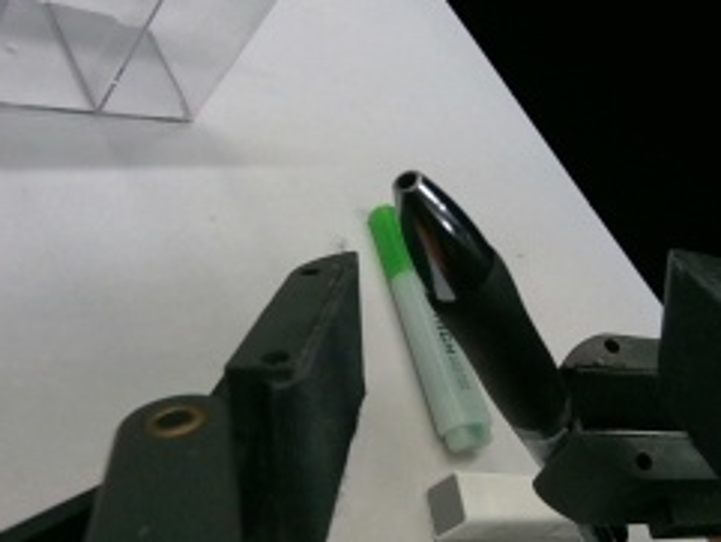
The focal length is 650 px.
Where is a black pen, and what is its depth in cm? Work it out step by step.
Pixel: (486, 303)
Endpoints: (451, 328), (518, 295)
Size in the image = sqrt((518 - 451)^2 + (328 - 295)^2) = 75 px
Real size ≈ 1.0 cm
Distance = focal length * real size / size in the image = 650 * 1.0 / 75 = 8.7 cm
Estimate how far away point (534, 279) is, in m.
0.402
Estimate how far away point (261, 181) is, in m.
0.282
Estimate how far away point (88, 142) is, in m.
0.230
